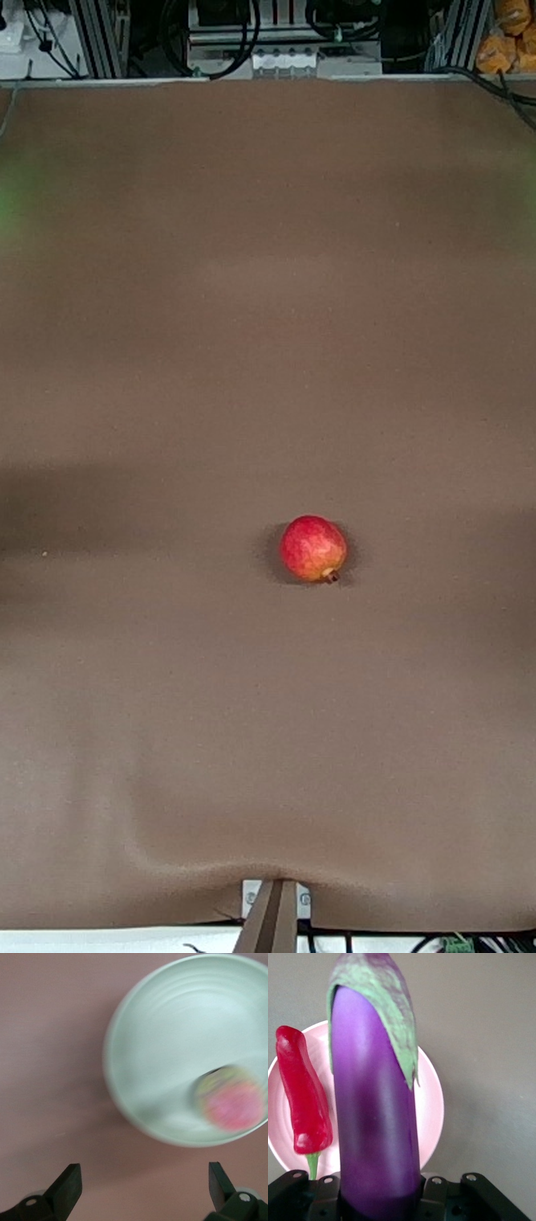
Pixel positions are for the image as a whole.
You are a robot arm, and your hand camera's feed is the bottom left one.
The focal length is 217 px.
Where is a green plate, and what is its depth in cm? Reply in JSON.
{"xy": [163, 1025], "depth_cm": 24.5}
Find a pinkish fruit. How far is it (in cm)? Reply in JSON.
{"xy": [233, 1101], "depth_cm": 23.1}
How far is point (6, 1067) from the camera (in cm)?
27.7
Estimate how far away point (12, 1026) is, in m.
0.255
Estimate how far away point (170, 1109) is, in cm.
29.0
